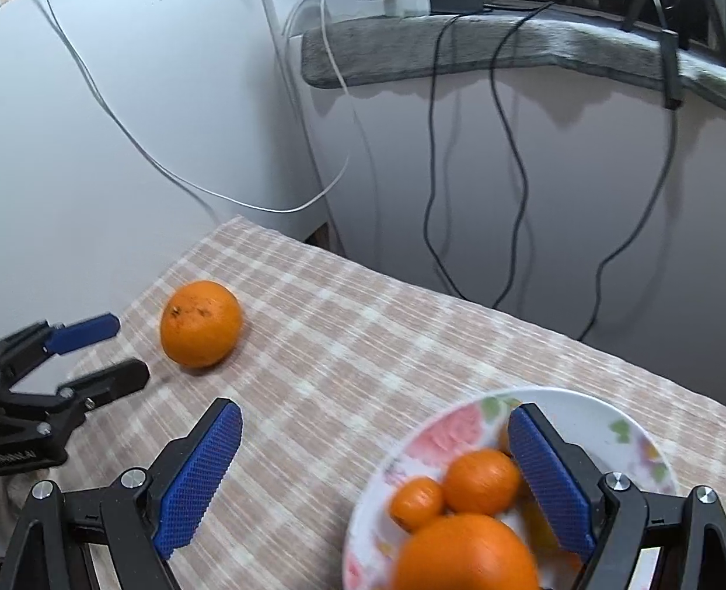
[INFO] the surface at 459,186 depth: 412 mm
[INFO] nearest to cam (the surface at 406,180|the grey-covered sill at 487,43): The grey-covered sill at 487,43
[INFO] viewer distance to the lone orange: 249 mm
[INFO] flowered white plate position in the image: 627,435
